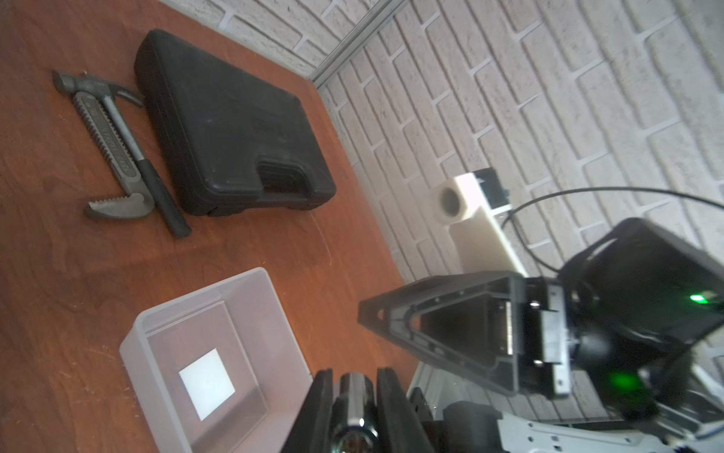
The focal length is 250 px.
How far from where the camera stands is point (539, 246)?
0.562 meters

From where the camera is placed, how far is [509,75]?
54.1 centimetres

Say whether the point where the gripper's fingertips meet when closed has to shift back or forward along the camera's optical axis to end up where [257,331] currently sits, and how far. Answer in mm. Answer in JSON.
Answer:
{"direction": "forward", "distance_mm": 178}

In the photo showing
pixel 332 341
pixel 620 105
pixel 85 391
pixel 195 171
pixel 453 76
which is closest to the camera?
pixel 85 391

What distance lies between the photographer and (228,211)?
0.302 m

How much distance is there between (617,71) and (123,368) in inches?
31.73

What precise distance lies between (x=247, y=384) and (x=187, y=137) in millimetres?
242

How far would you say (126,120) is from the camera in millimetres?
270

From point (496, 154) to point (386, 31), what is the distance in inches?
15.78

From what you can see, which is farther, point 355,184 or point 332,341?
point 355,184

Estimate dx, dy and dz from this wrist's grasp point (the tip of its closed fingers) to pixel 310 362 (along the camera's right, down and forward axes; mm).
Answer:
(-62, 111, 238)

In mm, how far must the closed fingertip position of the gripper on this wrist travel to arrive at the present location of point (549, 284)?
132

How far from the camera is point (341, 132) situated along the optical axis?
29.32 inches

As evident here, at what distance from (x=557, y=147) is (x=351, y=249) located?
1.544 feet

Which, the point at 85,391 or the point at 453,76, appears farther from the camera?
the point at 453,76

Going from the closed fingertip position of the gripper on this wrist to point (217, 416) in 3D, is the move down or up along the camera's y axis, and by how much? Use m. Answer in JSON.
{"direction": "down", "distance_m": 0.107}

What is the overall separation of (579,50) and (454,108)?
0.764 feet

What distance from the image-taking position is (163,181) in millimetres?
274

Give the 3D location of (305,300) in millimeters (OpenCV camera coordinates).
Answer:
(-75, 93, 368)

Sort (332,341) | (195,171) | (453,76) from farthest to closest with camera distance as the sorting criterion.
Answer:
(453,76) > (332,341) > (195,171)

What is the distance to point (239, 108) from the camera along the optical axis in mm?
314

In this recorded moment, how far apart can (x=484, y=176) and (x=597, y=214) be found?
0.495 m

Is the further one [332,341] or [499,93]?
[499,93]

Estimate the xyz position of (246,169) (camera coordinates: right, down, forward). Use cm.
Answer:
(-12.6, -6.6, 28.8)

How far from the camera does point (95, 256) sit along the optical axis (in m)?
0.210

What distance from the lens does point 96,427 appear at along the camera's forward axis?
0.176 m

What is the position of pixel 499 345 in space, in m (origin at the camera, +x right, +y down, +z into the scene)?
(0.084, 0.063, 0.149)
